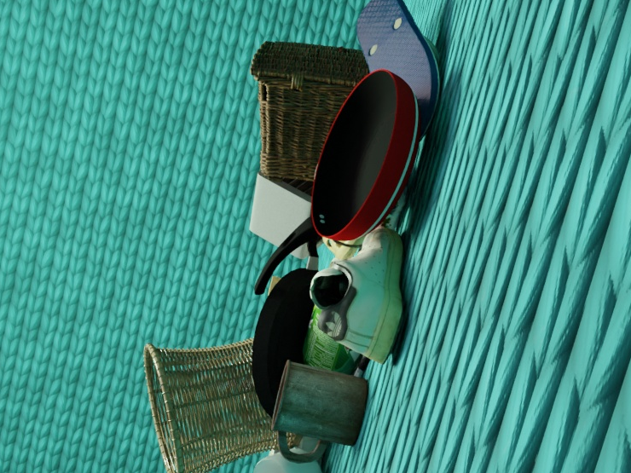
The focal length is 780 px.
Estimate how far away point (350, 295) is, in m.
0.870
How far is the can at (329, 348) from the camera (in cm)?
104.9
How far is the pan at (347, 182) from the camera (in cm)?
97.6
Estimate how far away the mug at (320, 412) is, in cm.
98.1
